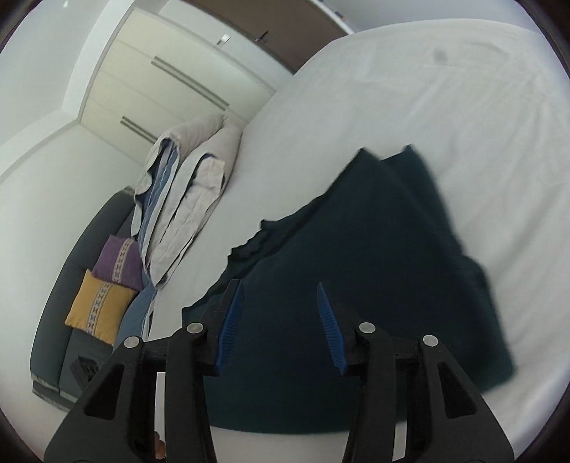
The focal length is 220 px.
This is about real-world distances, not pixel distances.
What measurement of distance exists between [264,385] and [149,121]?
2644 millimetres

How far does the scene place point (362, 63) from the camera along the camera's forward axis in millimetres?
439

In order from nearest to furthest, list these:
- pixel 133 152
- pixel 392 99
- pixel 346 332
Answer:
pixel 346 332 → pixel 392 99 → pixel 133 152

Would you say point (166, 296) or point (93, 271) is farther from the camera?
point (93, 271)

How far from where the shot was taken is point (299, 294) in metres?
0.226

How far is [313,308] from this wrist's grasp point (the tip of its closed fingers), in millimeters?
89

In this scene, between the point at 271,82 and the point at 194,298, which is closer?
the point at 194,298

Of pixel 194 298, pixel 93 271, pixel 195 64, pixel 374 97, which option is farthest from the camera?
pixel 195 64

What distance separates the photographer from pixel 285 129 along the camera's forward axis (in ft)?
2.009

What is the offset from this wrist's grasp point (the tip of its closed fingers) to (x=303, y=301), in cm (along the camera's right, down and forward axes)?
(2.4, 3.6, 8.8)

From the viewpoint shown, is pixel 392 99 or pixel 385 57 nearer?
pixel 392 99

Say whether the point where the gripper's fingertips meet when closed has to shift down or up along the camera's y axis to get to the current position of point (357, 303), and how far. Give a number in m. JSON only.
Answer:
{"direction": "down", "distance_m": 0.025}

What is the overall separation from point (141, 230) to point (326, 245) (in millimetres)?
911

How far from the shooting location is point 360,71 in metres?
0.420

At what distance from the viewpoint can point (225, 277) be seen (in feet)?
1.310

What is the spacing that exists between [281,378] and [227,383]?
9.8 centimetres

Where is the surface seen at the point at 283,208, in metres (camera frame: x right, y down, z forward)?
(0.009, -0.037, 0.381)

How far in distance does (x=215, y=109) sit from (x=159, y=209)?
1.740 meters

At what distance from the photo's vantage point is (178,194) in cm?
75.4

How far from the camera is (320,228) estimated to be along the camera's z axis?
0.863ft

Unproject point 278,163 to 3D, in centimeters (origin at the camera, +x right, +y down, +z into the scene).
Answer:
(-0.1, -15.8, 51.3)

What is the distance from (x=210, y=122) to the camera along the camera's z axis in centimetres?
101.0

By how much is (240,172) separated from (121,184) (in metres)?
1.991

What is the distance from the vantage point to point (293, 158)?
1.515ft

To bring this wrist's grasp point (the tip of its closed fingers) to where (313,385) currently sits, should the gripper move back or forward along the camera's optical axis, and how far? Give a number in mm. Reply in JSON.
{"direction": "forward", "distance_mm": 24}

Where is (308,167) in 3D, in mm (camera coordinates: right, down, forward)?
(54, -111, 386)

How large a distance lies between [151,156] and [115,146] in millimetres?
2096
